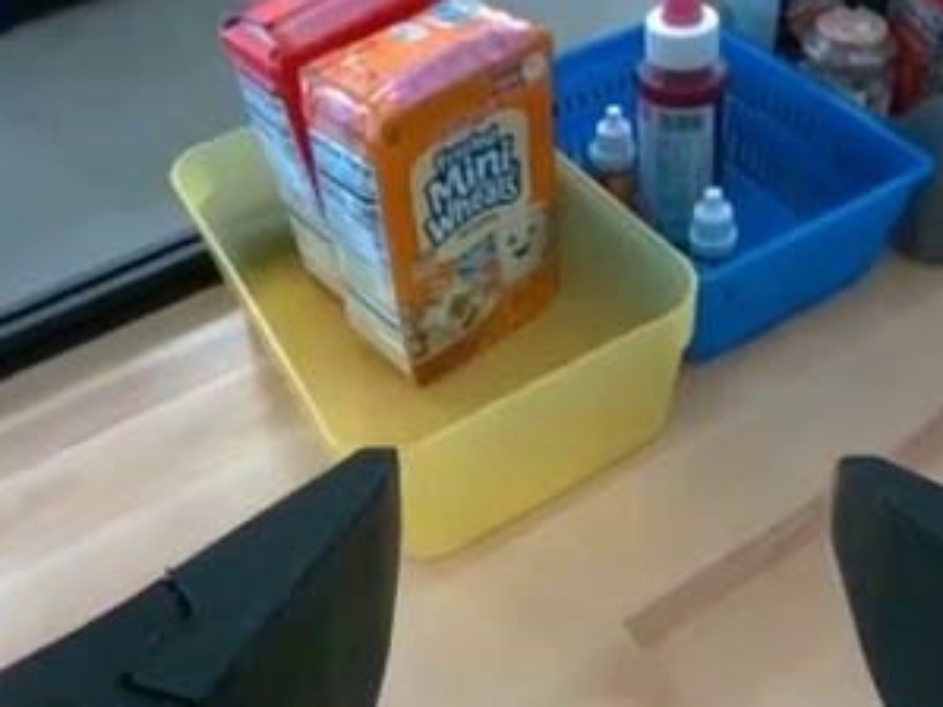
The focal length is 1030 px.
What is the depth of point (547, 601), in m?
0.320
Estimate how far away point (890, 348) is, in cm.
38.2
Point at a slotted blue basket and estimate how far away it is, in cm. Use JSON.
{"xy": [821, 178], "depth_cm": 41.4}
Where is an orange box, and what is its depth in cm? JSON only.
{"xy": [430, 99], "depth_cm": 31.0}
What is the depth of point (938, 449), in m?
0.348
